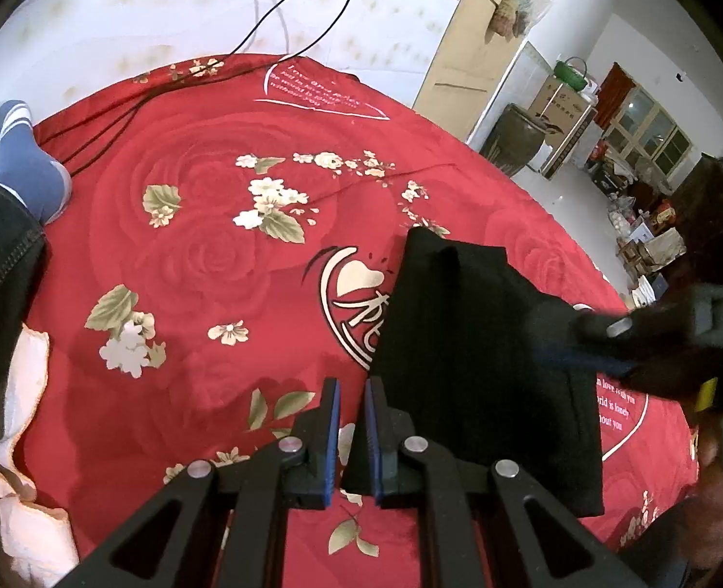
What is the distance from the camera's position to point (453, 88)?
95.1 centimetres

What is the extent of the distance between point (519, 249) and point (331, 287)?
0.23m

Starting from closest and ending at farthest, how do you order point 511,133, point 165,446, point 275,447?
1. point 275,447
2. point 165,446
3. point 511,133

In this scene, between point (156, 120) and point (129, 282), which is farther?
point (156, 120)

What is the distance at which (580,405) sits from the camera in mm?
177

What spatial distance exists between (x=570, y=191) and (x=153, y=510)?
341.8 cm

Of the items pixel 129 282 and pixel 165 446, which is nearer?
pixel 165 446

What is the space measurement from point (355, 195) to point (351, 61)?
488 millimetres

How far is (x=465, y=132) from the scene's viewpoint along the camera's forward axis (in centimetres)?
143.8

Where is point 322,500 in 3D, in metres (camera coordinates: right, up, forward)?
(-0.010, -0.053, 0.063)

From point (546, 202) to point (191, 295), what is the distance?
8.025 feet

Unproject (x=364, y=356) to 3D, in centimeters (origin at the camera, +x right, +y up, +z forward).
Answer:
(0.2, -4.0, 19.0)

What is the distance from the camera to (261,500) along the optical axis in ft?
0.17

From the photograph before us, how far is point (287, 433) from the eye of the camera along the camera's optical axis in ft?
0.49

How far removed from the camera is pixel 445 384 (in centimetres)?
17.6

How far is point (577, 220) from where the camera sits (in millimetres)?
2028

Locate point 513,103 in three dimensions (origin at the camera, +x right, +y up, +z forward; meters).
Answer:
(1.064, 1.333, 1.559)

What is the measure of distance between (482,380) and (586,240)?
98.78 inches

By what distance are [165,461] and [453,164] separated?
1.425 ft

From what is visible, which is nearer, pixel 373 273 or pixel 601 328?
pixel 601 328

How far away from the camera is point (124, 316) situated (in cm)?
15.0

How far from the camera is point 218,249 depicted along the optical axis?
19.7 centimetres

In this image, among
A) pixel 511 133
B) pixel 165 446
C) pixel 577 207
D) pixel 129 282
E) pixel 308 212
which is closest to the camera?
pixel 165 446
